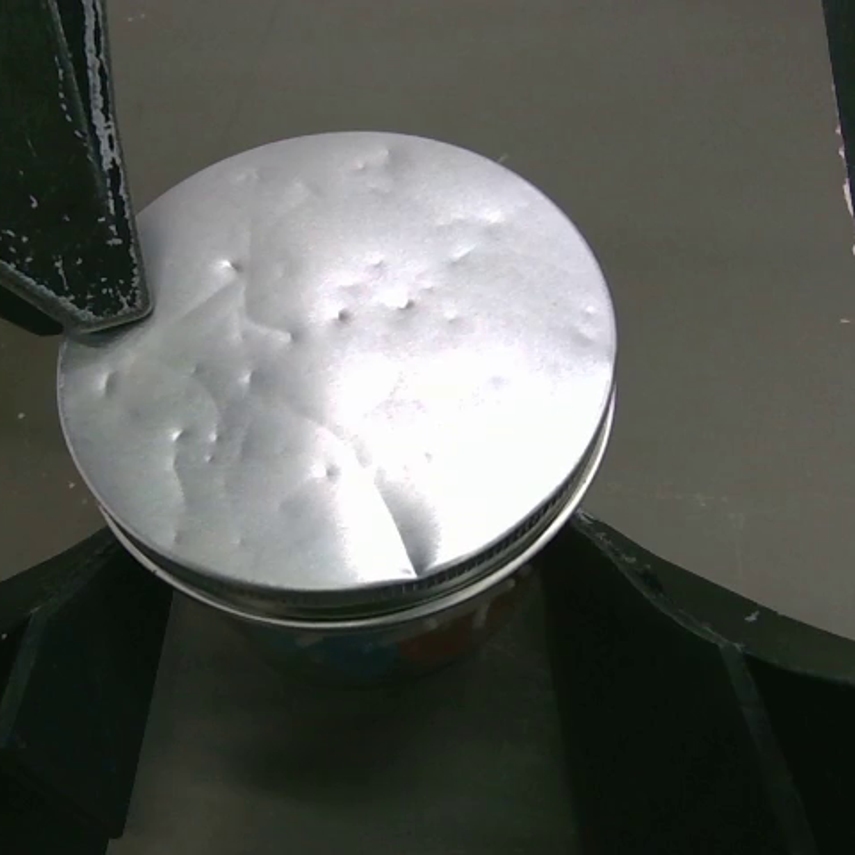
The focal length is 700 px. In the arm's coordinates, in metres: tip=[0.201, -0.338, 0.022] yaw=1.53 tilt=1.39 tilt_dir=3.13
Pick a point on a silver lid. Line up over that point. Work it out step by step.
Silver lid: at (362, 387)
Going straight down, the gripper lands at: (357, 518)
Error right in the picture ~ 0.013 m
Error up in the picture ~ -0.006 m (measured in the arm's xy plane; from this camera angle, the point appears above the landing spot)
Picture right, in the arm's axes = (cos(yaw), sin(yaw)) = (cos(1.53), sin(1.53)) = (0.041, 0.999)
Picture up, in the arm's axes = (-sin(yaw), cos(yaw)) = (-0.999, 0.041)
Move = error right * picture right + error up * picture up = 0.013 * (0.041, 0.999) + (-0.006) * (-0.999, 0.041) = (0.007, 0.013) m
New position = tip + move = (0.201, -0.338) + (0.007, 0.013) = (0.208, -0.325) m
Distance to move = sqrt(0.007**2 + 0.013**2) = 0.015 m
Lined up to begin with (within 0.02 m)? 0.015 < 0.02, so yes
